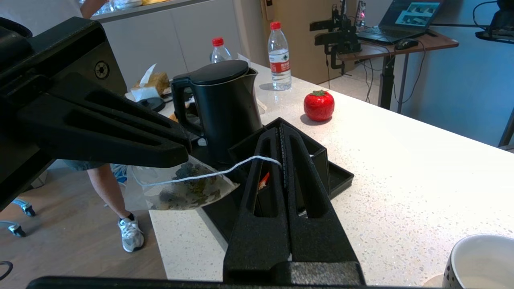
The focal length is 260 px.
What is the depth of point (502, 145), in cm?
122.7
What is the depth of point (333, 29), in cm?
156.3
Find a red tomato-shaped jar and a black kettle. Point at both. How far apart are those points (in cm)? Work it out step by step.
Red tomato-shaped jar: pixel (318, 102), depth ≈ 62.7 cm
Black kettle: pixel (220, 83), depth ≈ 47.2 cm
Difference across the image ≈ 21.3 cm
Depth difference = 62.7 - 47.2 = 15.5 cm
Distance = sqrt(difference across the image^2 + depth difference^2) = sqrt(21.3^2 + 15.5^2) = 26.3 cm
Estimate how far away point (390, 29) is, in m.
1.38
